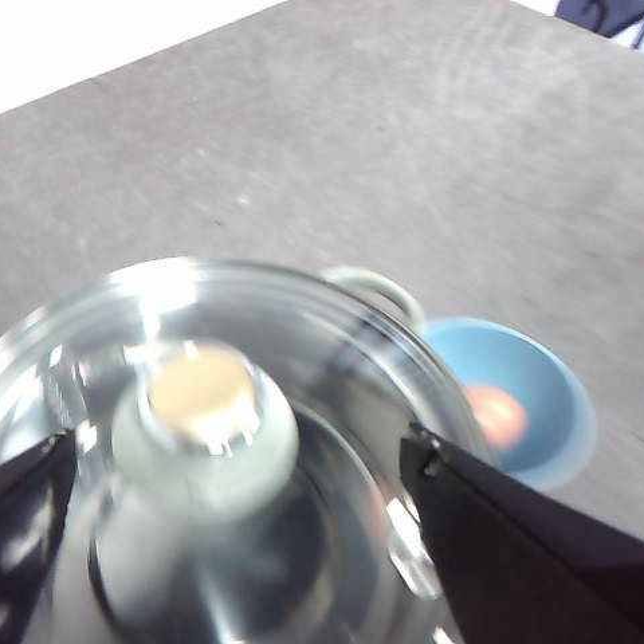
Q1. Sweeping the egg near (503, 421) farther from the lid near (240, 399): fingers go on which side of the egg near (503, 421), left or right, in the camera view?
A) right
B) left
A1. B)

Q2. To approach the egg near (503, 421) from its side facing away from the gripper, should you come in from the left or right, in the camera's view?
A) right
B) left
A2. A)

